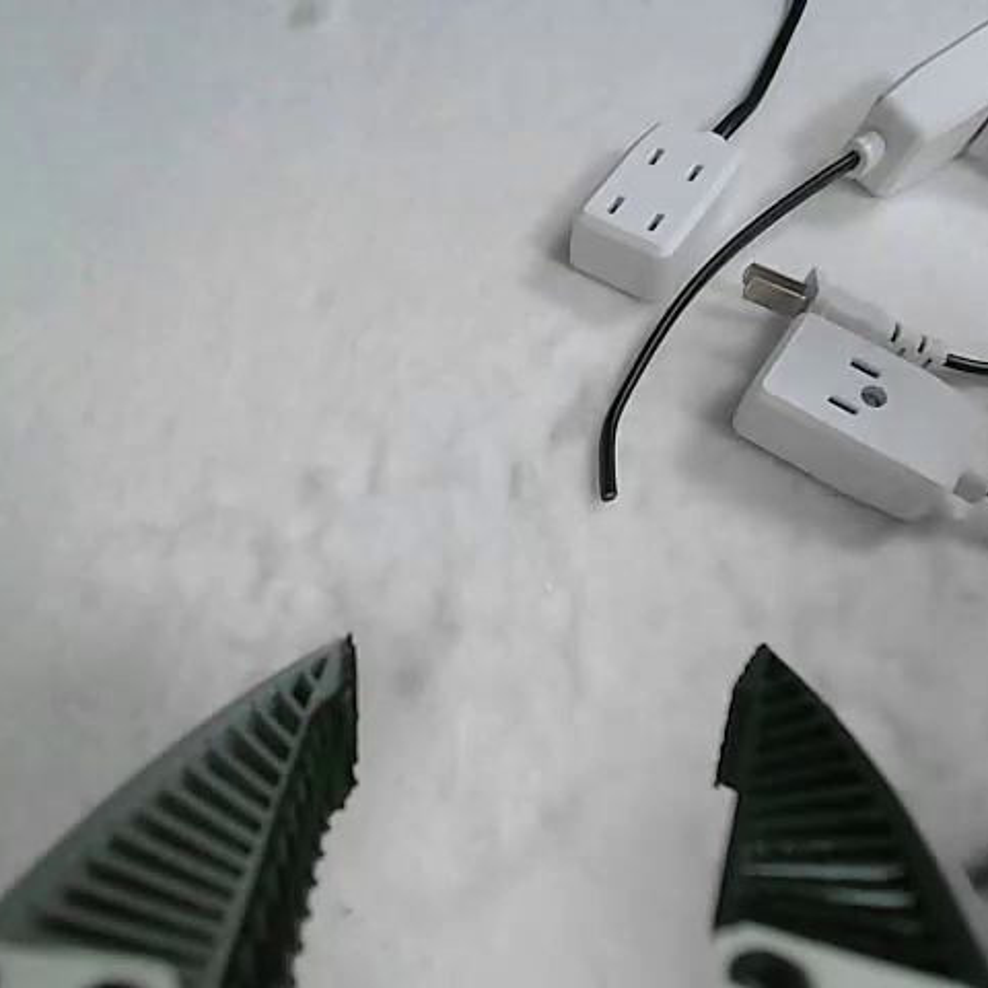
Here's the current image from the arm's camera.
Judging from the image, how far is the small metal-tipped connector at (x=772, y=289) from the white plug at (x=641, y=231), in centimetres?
3.7 centimetres

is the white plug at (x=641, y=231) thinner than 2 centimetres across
No

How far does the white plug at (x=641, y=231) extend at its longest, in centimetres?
4.9 centimetres

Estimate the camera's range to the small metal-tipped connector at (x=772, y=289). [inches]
9.5 inches

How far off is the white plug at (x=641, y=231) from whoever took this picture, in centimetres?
24.3 centimetres

